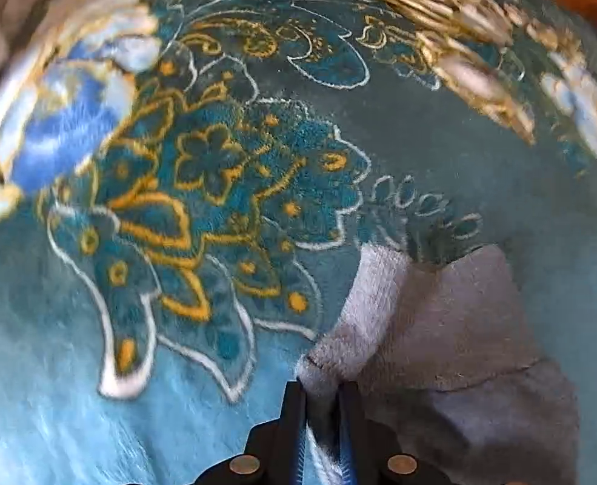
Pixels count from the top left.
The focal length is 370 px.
- Let me know the depth of the surface at column 528, row 120.
- Roughly 25.1 centimeters.
- Tell me which of the surface at column 317, row 145 and the surface at column 358, row 442 is more distant from the lens.
- The surface at column 317, row 145.
- what is distance between the surface at column 102, row 154 and the surface at column 528, row 120
- Roughly 29.9 centimeters.
